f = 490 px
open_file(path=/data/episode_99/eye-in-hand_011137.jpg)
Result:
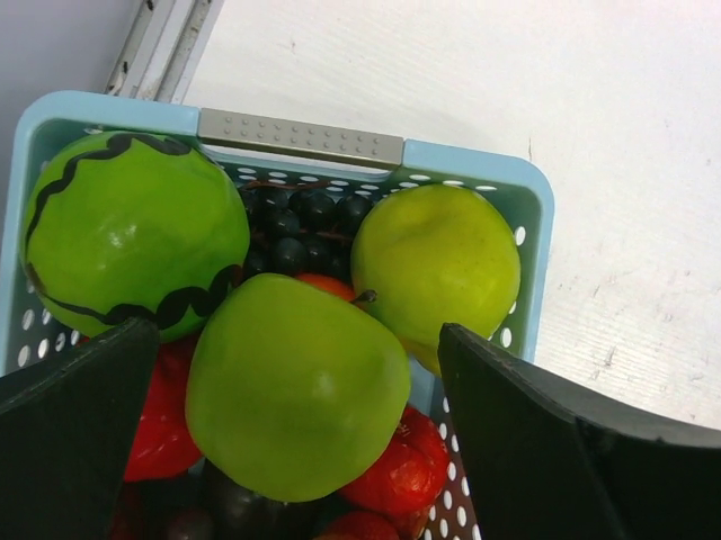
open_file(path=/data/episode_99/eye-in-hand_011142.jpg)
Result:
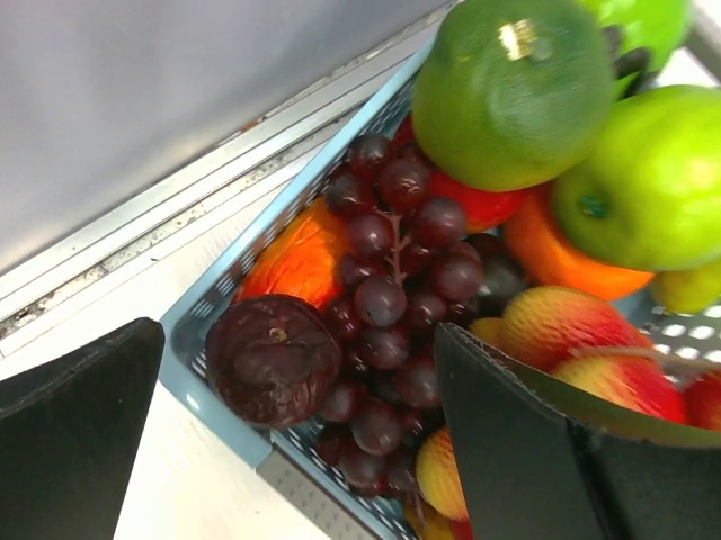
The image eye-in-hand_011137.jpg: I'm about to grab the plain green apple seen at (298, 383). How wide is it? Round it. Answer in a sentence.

Edge to edge, the plain green apple seen at (298, 383) spans 7 centimetres.

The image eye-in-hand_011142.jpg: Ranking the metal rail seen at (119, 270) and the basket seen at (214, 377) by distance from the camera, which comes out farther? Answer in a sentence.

Depth comparison of the metal rail seen at (119, 270) and the basket seen at (214, 377): the farther is the metal rail.

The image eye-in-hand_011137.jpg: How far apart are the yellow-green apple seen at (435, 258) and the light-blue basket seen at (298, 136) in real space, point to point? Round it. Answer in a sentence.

The estimated distance from the light-blue basket seen at (298, 136) to the yellow-green apple seen at (435, 258) is 7 centimetres.

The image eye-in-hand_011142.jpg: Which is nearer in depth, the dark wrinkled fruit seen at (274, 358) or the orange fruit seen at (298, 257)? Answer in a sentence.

Depth-wise, of the dark wrinkled fruit seen at (274, 358) and the orange fruit seen at (298, 257), the nearer is the dark wrinkled fruit.

